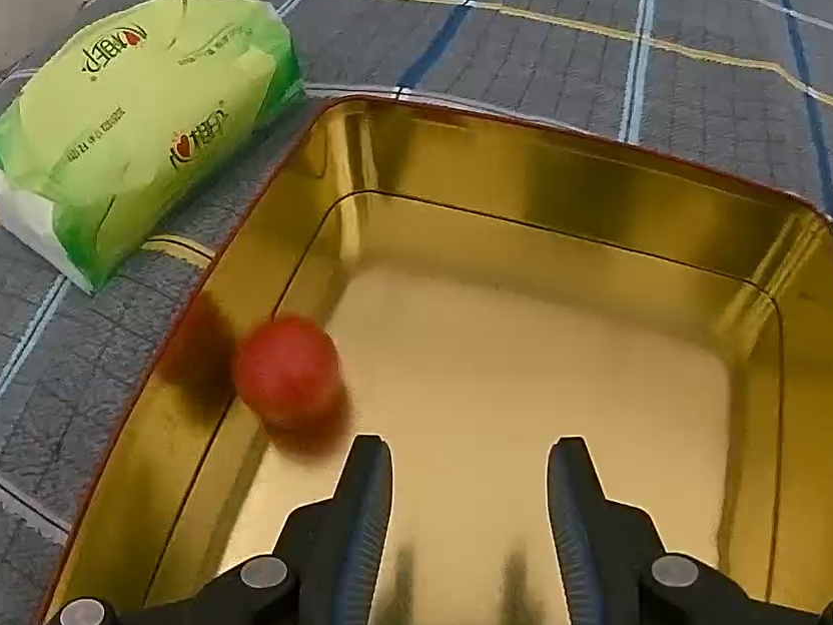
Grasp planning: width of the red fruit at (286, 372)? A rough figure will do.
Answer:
approx. 3 cm
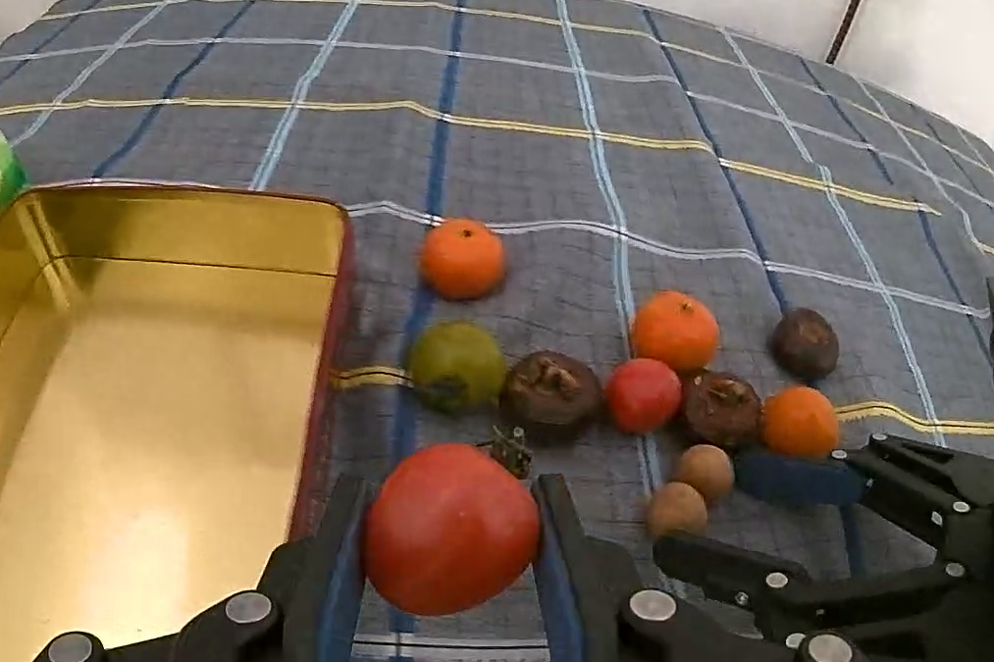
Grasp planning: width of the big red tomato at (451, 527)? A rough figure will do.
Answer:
approx. 3 cm
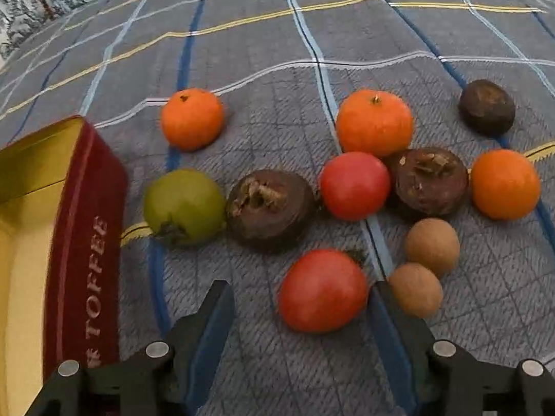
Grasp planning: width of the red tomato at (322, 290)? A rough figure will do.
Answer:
approx. 4 cm
